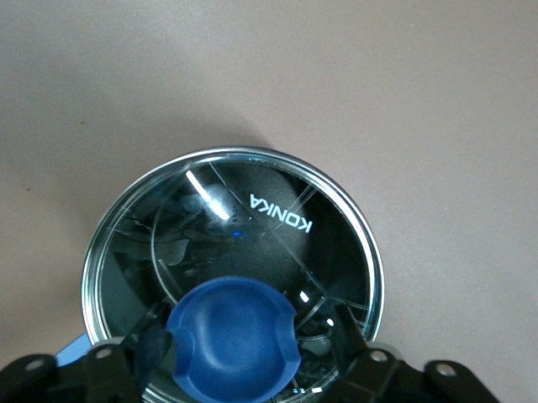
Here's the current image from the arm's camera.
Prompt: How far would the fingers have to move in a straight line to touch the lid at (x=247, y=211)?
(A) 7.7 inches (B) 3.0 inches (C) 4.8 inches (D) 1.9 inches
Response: B

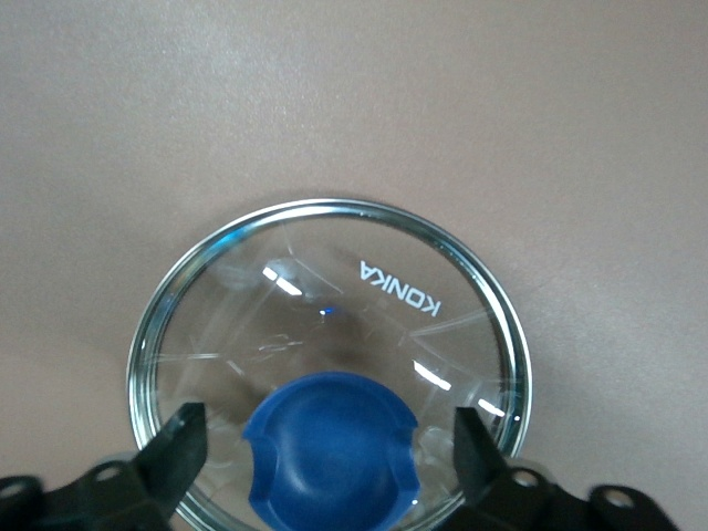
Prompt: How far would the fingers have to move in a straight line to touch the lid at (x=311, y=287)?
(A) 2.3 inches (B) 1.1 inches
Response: A

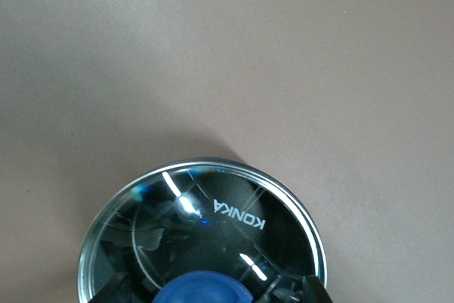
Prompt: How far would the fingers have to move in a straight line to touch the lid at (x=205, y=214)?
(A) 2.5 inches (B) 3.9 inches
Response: A

